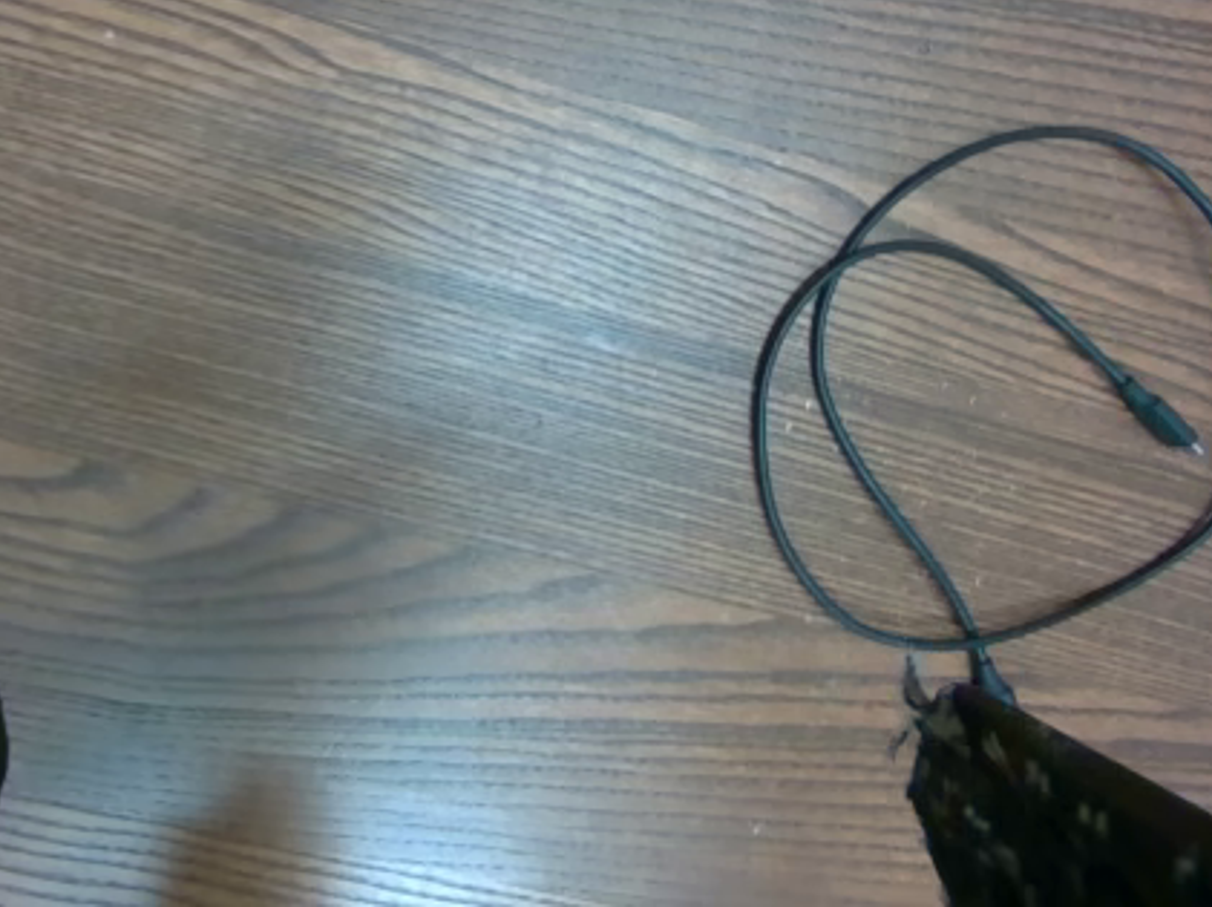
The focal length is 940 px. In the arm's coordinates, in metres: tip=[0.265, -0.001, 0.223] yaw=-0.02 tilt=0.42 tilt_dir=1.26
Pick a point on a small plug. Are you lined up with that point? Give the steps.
Small plug: pixel (1152, 413)
Where the gripper would land: (389, 449)
Gap right in the image ≈ 0.290 m
Gap up in the image ≈ 0.013 m
Image right, in the arm's axes = (cos(yaw), sin(yaw)) = (cos(-0.02), sin(-0.02)) = (1.000, -0.020)
Image up, in the arm's axes = (-sin(yaw), cos(yaw)) = (0.020, 1.000)
Move = gap right * image right + gap up * image up = 0.290 * (1.000, -0.020) + 0.013 * (0.020, 1.000) = (0.290, 0.007) m
Target = tip + move = (0.265, -0.001) + (0.290, 0.007) = (0.555, 0.006) m
Distance to move = sqrt(0.290^2 + 0.007^2) = 0.290 m
Lined up (within 0.02 m)? 0.290 >= 0.02, so no
